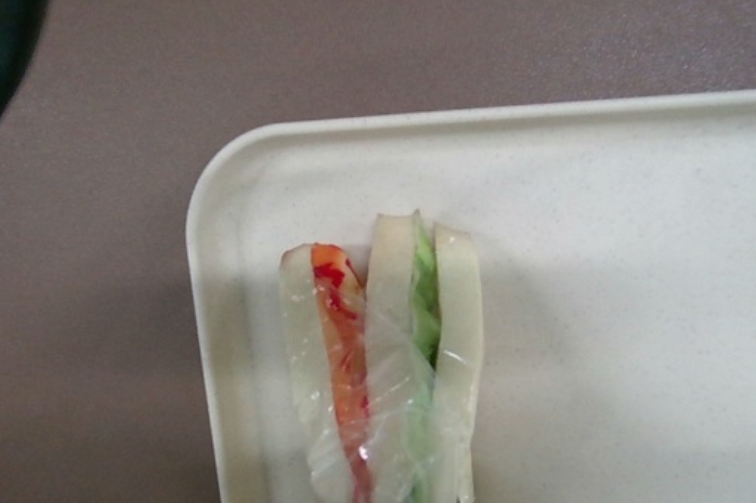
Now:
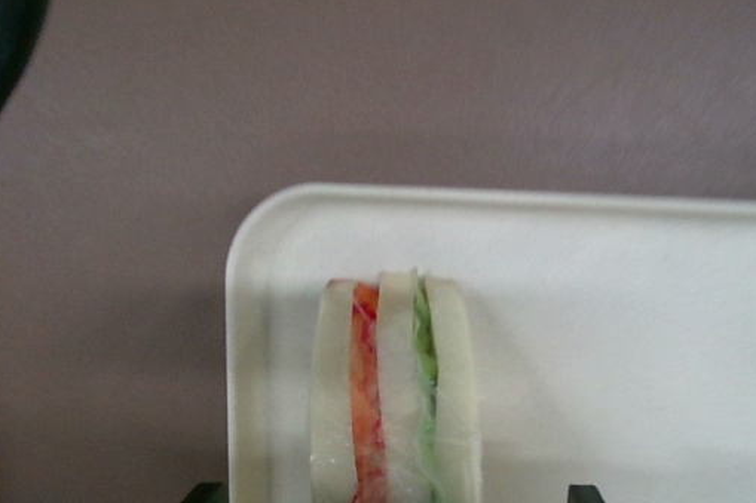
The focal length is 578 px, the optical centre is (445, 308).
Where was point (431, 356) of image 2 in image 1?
[434, 314]
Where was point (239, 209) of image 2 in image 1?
[197, 169]
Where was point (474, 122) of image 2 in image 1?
[455, 30]
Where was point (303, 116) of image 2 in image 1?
[256, 49]
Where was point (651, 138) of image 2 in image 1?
[671, 23]
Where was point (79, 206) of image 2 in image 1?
[20, 186]
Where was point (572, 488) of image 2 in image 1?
on the gripper
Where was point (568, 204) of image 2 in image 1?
[577, 114]
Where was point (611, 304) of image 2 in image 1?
[639, 233]
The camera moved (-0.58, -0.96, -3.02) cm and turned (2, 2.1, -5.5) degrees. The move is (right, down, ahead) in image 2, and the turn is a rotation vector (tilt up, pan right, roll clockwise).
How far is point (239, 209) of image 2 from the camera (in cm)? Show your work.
Same point in image 1: (197, 169)
Lens distortion: small
Without the rotation = (197, 169) rotated by (-2, -2.1, 5.5) degrees = (188, 164)
Parallax in x = 188 - 239 = -51 px
Pixels from centre = 188 - 445 = -257 px
Depth = (focal length * move right - pixels from centre * move ahead) / parallax = (578 * (-0.58) - (-257) * (-3.02)) / (-51) = (-335.24 - 776.14) / (-51) = -1111.38 / (-51) = 21.8 cm
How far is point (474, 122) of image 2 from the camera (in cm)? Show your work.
Same point in image 1: (455, 30)
Lens distortion: small
Without the rotation = (455, 30) rotated by (-2, -2.1, 5.5) degrees = (459, 56)
Parallax in y = 56 - 122 = -66 px
Pixels from centre = 56 - 308 = -252 px
Depth = (focal length * move down - pixels from centre * move ahead) / parallax = (578 * (-0.96) - (-252) * (-3.02)) / (-66) = (-554.88 - 761.04) / (-66) = -1315.92 / (-66) = 19.9 cm
